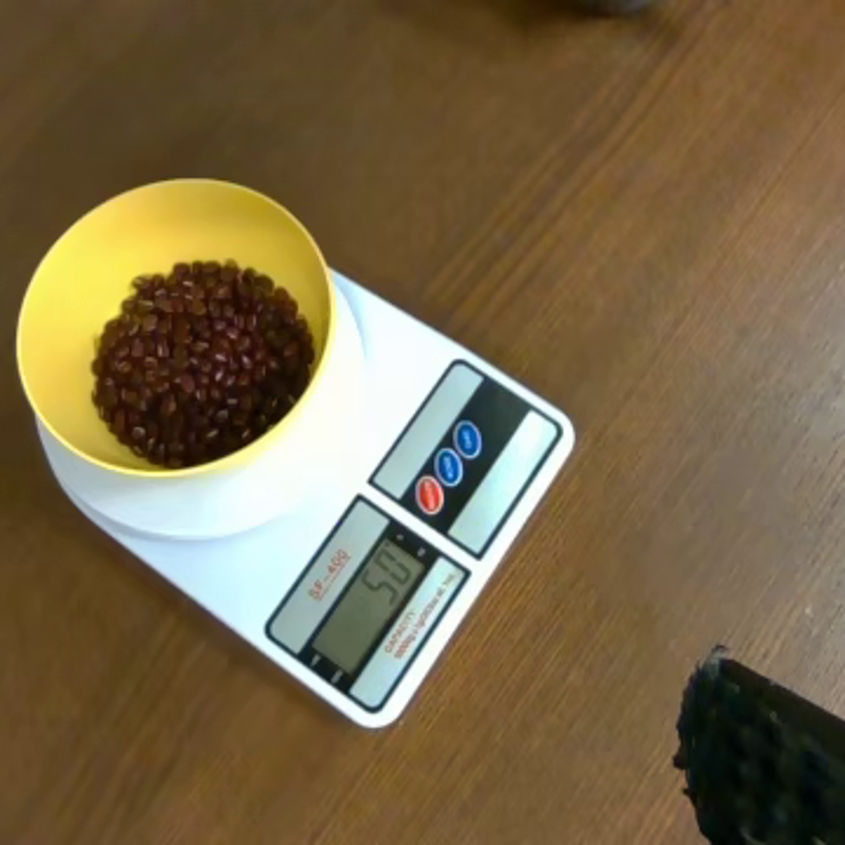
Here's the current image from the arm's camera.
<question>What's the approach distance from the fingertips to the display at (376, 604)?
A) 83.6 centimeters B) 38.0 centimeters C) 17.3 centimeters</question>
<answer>C</answer>
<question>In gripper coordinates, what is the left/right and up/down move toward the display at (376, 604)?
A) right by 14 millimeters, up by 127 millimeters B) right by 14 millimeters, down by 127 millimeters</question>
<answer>B</answer>
